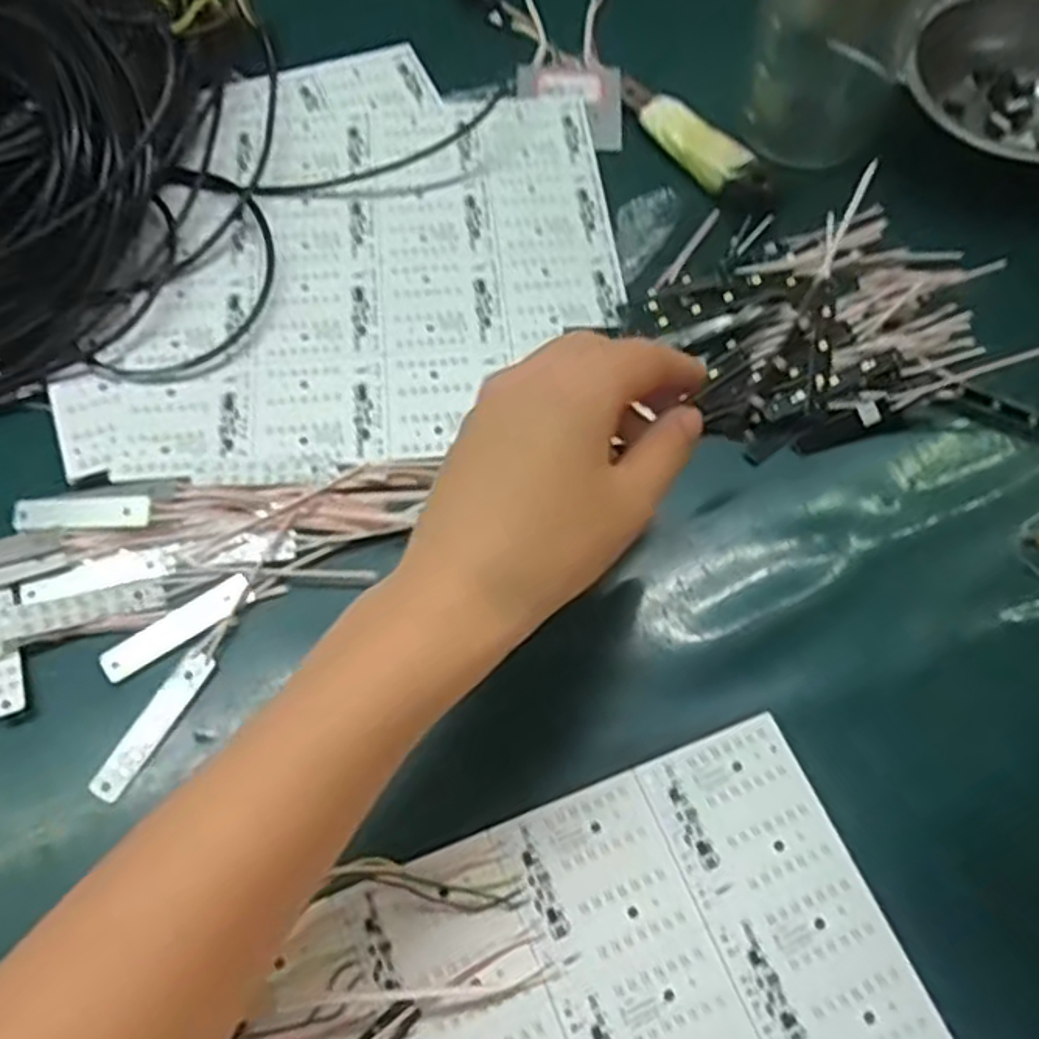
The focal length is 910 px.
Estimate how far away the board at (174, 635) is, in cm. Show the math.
Opposite edges: (103, 673), (249, 585)
True span across the view ≈ 6.6 cm
Span in the image = √((249 − 103)² + (673 − 585)²) = 170 px
Distance = focal length × true span / span in the image = 910 × 6.6 / 170 = 35.3 cm
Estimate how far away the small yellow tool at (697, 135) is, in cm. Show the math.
Opposite edges: (621, 95), (773, 201)
True span across the view ≈ 9.8 cm
Span in the image = √((773 − 621)² + (201 − 95)²) = 185 px
Distance = focal length × true span / span in the image = 910 × 9.8 / 185 = 48.2 cm
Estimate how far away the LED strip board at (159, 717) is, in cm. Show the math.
Opposite edges: (206, 653), (98, 799)
True span across the view ≈ 6.7 cm
Span in the image = √((206 − 98)² + (799 − 653)²) = 182 px
Distance = focal length × true span / span in the image = 910 × 6.7 / 182 = 33.5 cm
